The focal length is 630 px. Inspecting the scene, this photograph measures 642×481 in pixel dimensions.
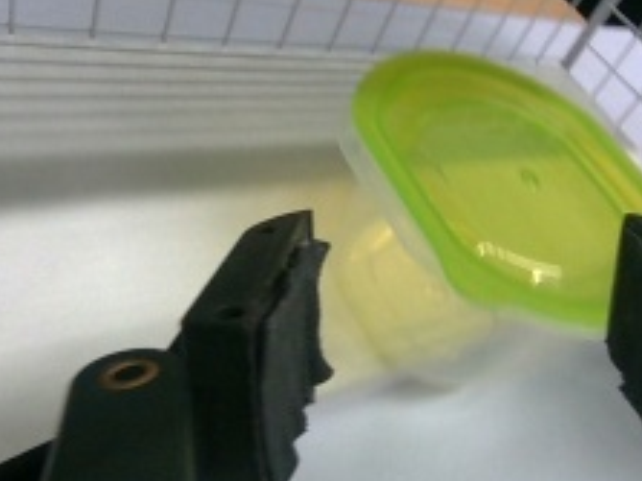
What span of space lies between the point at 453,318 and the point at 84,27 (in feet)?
0.557

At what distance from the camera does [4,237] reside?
0.570 feet

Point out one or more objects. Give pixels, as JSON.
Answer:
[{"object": "container", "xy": [490, 177]}]

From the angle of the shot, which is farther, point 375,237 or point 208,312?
point 375,237

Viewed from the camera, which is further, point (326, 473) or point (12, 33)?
point (12, 33)

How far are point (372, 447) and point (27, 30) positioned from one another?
0.181 m

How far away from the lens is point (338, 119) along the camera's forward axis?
0.260 m

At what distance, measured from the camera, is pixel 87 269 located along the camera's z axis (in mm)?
176

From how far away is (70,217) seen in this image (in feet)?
0.604

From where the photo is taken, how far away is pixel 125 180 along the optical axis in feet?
0.655

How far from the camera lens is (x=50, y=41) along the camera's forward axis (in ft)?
0.749

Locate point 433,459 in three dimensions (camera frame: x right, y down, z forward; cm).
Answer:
(3.5, 6.8, 19.0)

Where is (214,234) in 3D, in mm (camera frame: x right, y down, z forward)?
(-32, -2, 198)

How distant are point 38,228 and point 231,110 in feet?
0.282

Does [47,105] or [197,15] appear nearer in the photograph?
[47,105]

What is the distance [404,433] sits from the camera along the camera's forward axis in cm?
19.3

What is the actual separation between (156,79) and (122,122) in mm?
28

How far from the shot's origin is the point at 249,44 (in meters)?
0.270
